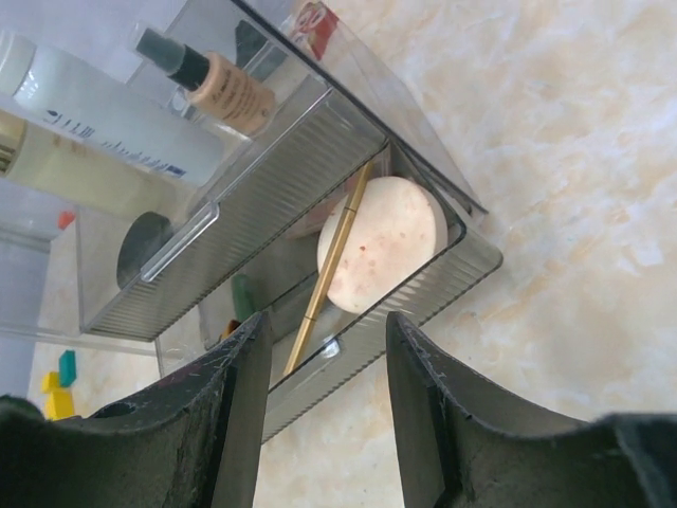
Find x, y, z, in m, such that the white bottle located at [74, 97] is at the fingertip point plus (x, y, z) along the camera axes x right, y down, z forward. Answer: -0.156, -0.116, 0.123
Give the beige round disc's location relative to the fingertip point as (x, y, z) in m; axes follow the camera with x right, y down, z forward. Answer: 0.038, -0.034, 0.121
